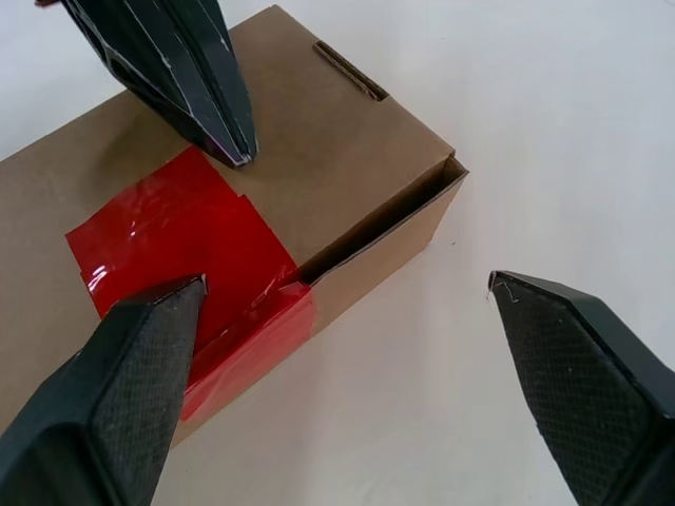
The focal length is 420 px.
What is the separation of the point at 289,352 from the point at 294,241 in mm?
52

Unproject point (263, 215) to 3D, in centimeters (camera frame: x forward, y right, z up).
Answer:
(11.0, -1.8, 1.0)

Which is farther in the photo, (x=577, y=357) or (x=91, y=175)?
(x=91, y=175)

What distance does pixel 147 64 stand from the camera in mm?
98

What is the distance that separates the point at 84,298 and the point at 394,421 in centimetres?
9.9

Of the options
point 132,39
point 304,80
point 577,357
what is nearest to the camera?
point 577,357

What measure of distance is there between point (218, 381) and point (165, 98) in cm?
7.4

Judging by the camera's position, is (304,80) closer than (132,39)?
No

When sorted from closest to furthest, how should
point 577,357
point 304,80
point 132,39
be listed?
point 577,357 → point 132,39 → point 304,80

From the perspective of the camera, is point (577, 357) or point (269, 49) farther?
point (269, 49)

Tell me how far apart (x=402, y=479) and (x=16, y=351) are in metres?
0.113

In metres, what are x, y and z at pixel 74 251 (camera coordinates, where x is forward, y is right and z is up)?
(0.112, -0.069, 0.000)

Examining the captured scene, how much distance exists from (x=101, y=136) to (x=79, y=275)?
0.046 metres

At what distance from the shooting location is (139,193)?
11.7 centimetres

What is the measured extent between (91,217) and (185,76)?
0.048 metres

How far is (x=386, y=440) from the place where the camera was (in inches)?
5.25

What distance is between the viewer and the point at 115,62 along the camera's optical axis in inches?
4.05

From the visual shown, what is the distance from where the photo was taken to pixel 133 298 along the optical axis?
0.077 m

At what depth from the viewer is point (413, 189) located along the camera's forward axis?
11.4 cm

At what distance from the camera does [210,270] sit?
106 mm

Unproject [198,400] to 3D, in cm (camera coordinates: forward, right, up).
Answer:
(11.2, -3.5, -4.0)

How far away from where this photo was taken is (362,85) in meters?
0.126

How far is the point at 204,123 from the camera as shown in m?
0.105
